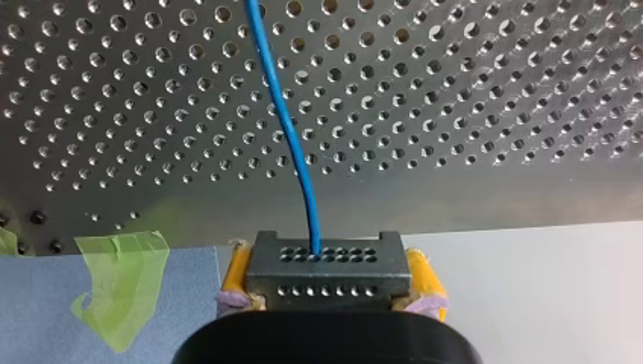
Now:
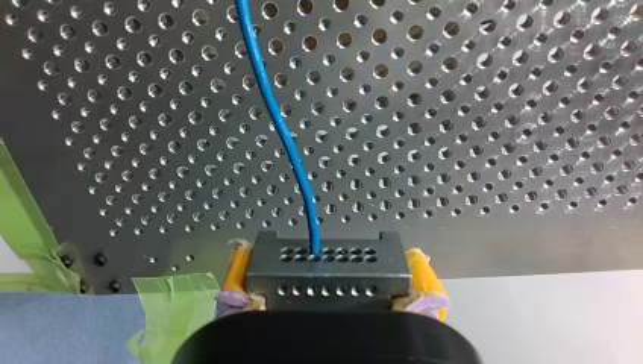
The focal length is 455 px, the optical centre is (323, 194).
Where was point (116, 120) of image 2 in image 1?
[43, 61]
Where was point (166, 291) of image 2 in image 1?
[111, 252]
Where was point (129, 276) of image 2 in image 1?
[71, 236]
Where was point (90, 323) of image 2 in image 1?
[38, 290]
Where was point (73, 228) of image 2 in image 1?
[6, 183]
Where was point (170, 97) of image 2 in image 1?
[102, 35]
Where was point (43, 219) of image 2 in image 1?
out of view
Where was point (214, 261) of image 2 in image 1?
[161, 219]
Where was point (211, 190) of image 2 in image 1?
[154, 141]
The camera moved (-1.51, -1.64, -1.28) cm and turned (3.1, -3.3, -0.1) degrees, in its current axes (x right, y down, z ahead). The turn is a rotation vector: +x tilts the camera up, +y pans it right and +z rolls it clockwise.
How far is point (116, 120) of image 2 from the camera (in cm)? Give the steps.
Same point in image 1: (43, 61)
Lens distortion: small
Corrected for the turn = (43, 61) rotated by (-3.1, 3.3, 0.1) degrees = (82, 91)
Parallax in x = 82 - 116 = -34 px
Pixels from centre = 82 - 323 = -241 px
Depth = (focal length * move right - pixels from centre * move ahead) / parallax = (455 * (-1.51) - (-241) * (-1.28)) / (-34) = (-687.05 - 308.48) / (-34) = -995.53 / (-34) = 29.3 cm
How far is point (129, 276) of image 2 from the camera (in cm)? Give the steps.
Same point in image 1: (71, 236)
Lens distortion: small
Corrected for the turn = (71, 236) rotated by (-3.1, 3.3, 0.1) degrees = (103, 259)
Parallax in x = 103 - 129 = -26 px
Pixels from centre = 103 - 323 = -220 px
Depth = (focal length * move right - pixels from centre * move ahead) / parallax = (455 * (-1.51) - (-220) * (-1.28)) / (-26) = (-687.05 - 281.6) / (-26) = -968.65 / (-26) = 37.3 cm
